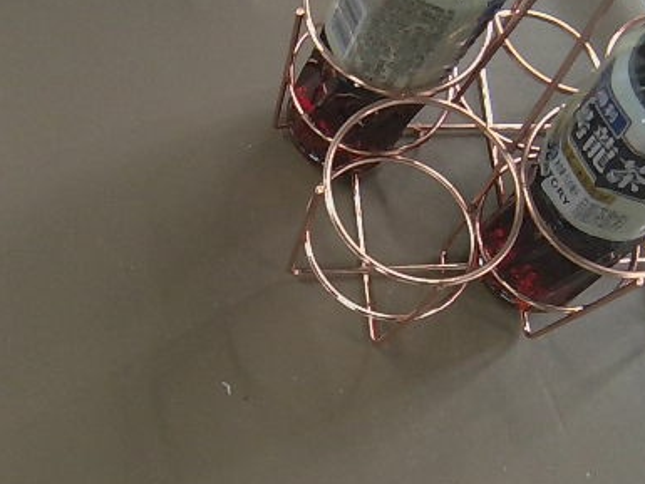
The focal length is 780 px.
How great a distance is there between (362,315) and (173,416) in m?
0.116

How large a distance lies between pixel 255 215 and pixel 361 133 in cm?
8.2

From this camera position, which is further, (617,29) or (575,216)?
(617,29)

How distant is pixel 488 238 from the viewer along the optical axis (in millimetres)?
408

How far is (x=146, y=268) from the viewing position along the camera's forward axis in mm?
417

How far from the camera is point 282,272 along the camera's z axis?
1.409 ft

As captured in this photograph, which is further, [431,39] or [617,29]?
[617,29]

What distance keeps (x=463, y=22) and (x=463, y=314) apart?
18.5 centimetres

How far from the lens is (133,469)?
0.380 meters

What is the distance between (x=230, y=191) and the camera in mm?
440

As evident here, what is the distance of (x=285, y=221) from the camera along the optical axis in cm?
44.0

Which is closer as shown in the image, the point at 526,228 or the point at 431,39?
the point at 431,39

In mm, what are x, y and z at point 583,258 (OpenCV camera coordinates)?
(115, 8, 348)

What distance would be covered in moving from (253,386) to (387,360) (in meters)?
0.075

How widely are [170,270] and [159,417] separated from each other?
8.0 cm

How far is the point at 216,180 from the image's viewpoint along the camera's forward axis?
44.1 centimetres

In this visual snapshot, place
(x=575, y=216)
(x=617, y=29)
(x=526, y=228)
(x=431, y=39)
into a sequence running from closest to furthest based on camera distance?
(x=431, y=39) < (x=575, y=216) < (x=526, y=228) < (x=617, y=29)

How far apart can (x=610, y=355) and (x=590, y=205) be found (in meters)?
0.150

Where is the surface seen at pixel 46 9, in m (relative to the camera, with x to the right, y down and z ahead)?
(-0.160, -0.135, 0.459)

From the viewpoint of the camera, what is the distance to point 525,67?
499 mm

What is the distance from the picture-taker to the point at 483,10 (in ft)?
0.990

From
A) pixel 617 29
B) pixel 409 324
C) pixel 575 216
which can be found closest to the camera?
pixel 575 216

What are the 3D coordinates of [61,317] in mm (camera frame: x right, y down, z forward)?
(-136, 39, 400)
